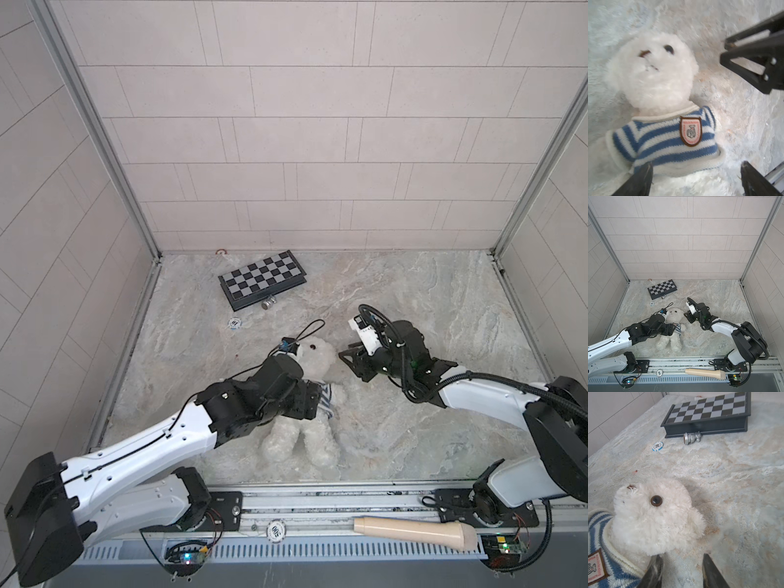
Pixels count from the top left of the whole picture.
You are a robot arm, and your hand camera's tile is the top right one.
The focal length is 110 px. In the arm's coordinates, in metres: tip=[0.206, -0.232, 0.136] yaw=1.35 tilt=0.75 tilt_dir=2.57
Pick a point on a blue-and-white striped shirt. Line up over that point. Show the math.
Blue-and-white striped shirt: at (663, 140)
Where the gripper would land: (684, 157)
Error right in the picture ≈ -0.026 m
Error up in the picture ≈ 0.019 m
Picture right, in the arm's axes = (cos(yaw), sin(yaw)) = (cos(1.35), sin(1.35)) = (0.219, 0.976)
Picture up, in the arm's axes = (-sin(yaw), cos(yaw)) = (-0.976, 0.219)
Move = error right × picture right + error up × picture up = -0.026 × (0.219, 0.976) + 0.019 × (-0.976, 0.219) = (-0.024, -0.021) m
New position = tip + move = (0.206, -0.232) + (-0.024, -0.021) = (0.182, -0.253) m
Distance to move = √((-0.024)² + (-0.021)²) = 0.032 m
Lined up to begin with (within 0.02 m)? 0.032 ≥ 0.02, so no
